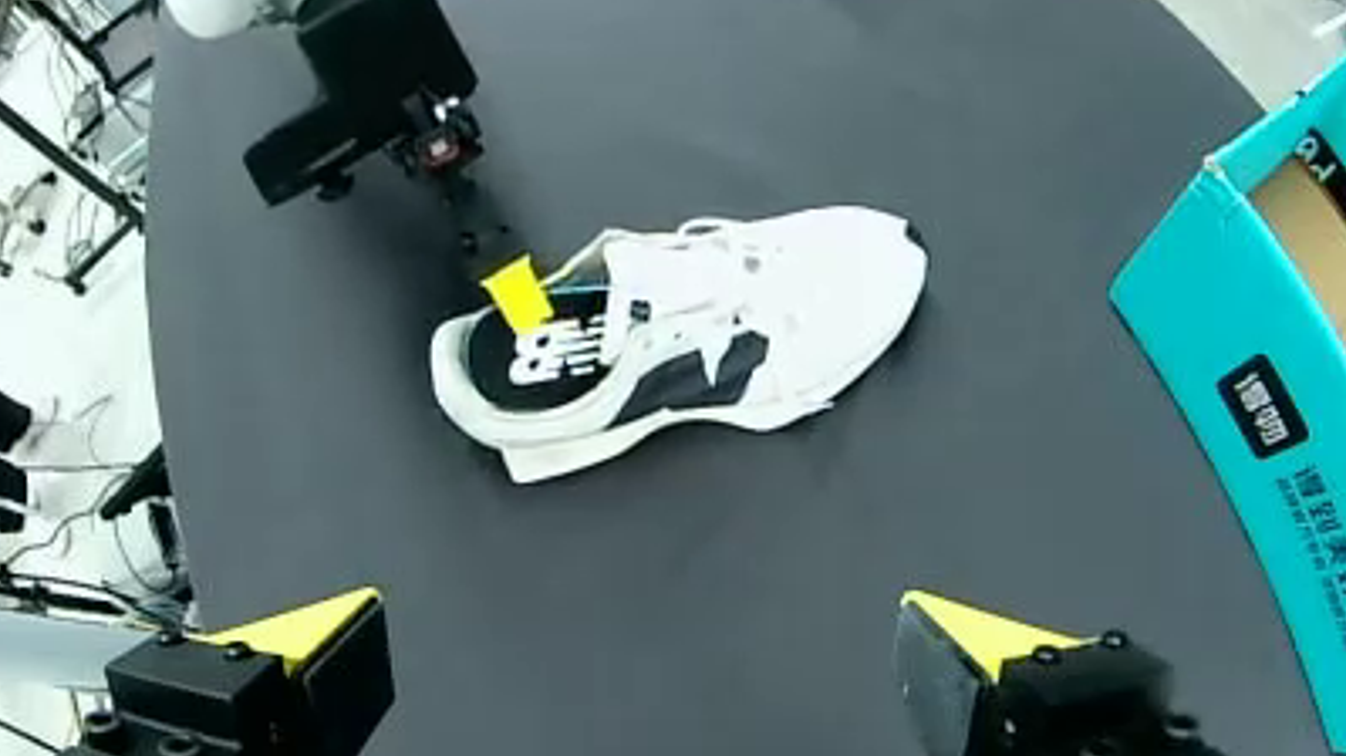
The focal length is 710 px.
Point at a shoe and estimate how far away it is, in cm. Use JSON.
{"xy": [696, 332], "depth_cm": 35.9}
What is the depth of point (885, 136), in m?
0.477
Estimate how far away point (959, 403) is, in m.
0.401
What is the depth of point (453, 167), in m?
0.301
